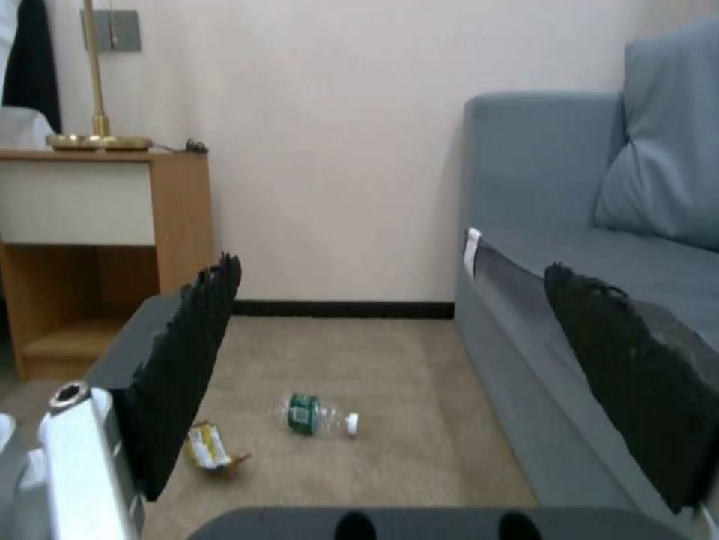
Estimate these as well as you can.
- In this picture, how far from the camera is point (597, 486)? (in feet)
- 1.4 feet
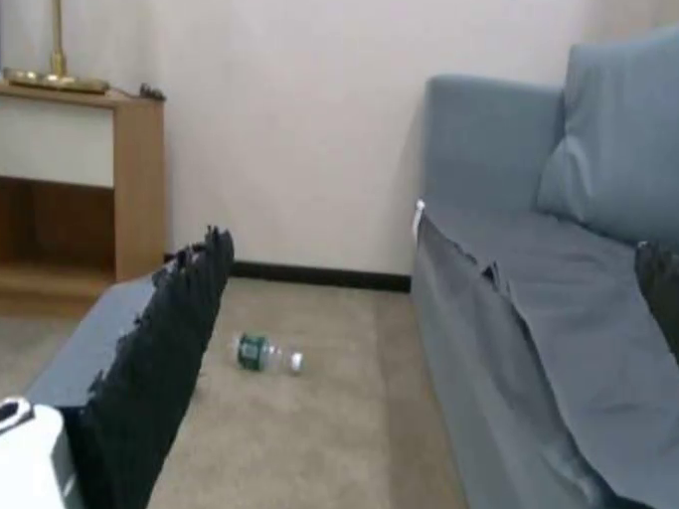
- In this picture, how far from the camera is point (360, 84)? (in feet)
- 5.3 feet
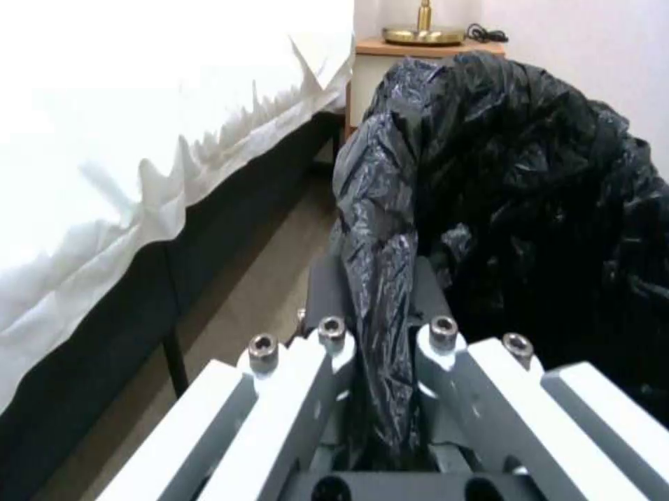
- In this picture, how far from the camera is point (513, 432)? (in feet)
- 0.2 feet
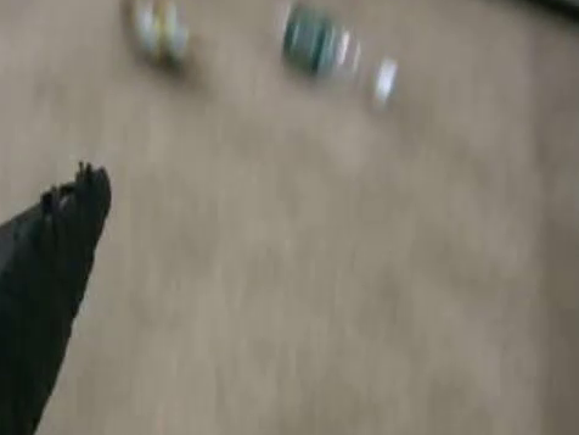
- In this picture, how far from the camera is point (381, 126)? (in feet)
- 2.4 feet
